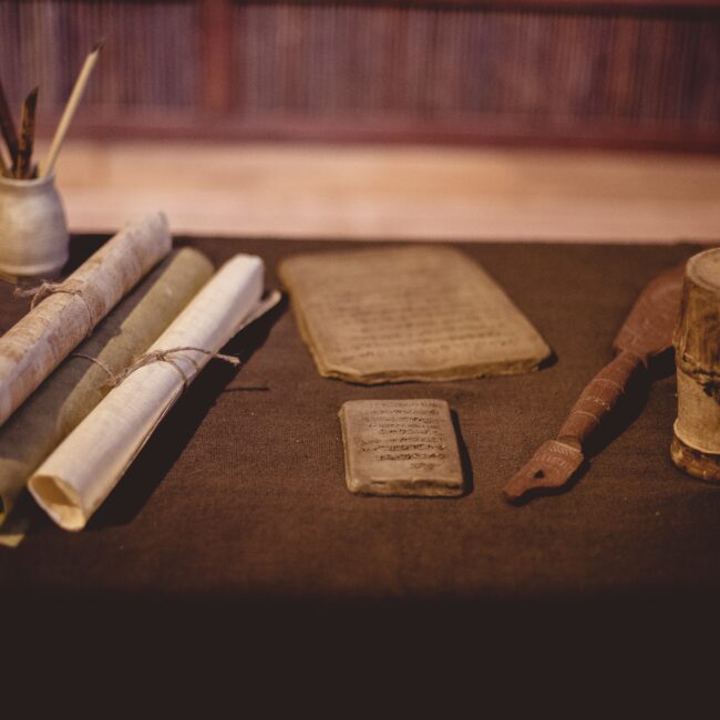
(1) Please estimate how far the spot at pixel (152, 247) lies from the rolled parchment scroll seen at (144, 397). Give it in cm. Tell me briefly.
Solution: 22.7 centimeters or so.
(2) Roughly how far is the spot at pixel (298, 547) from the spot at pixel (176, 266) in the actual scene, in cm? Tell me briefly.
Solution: About 36.9 centimeters.
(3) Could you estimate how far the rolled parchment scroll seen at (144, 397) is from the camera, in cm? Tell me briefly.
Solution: About 108.1 centimeters from the camera.
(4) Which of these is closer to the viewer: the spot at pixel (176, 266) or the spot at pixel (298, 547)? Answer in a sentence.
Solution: That's the spot at pixel (298, 547).
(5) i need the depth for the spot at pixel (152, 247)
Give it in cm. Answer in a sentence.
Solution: The camera is 127.3 centimeters from the spot at pixel (152, 247).
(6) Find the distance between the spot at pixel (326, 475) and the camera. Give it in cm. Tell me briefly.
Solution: Depth: 108.0 centimeters.
